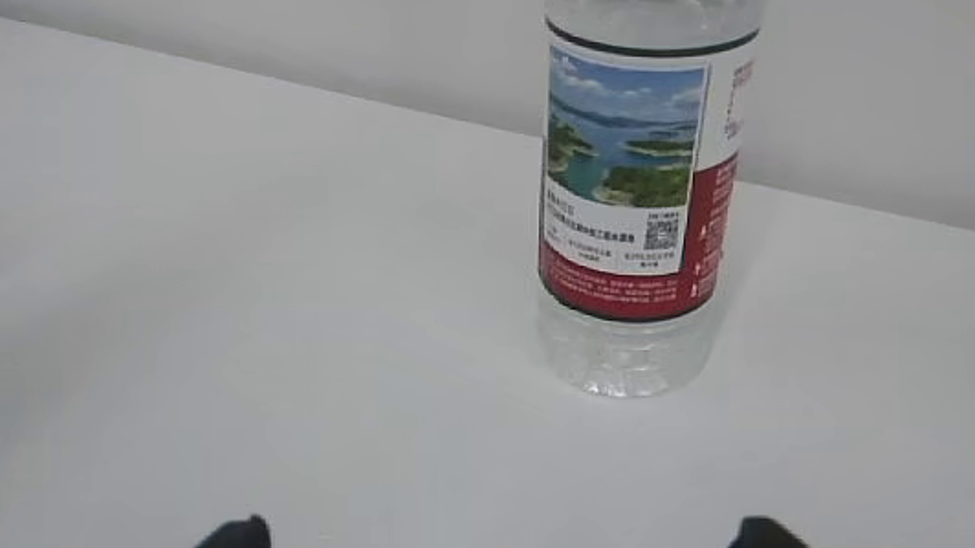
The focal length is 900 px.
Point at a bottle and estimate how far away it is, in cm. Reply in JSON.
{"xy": [651, 32], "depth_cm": 24.3}
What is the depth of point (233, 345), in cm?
34.3
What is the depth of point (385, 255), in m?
0.394
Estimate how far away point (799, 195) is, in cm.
43.8
